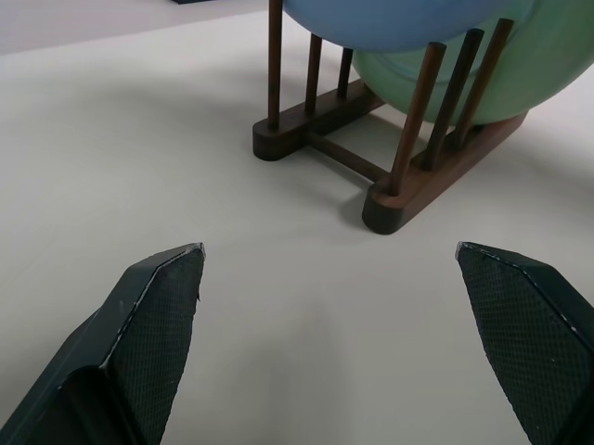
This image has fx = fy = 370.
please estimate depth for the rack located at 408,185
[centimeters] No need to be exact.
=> 21cm.
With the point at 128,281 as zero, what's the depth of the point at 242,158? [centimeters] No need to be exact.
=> 17cm.
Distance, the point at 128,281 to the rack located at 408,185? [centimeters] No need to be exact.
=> 17cm.
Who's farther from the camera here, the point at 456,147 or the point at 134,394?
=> The point at 456,147.
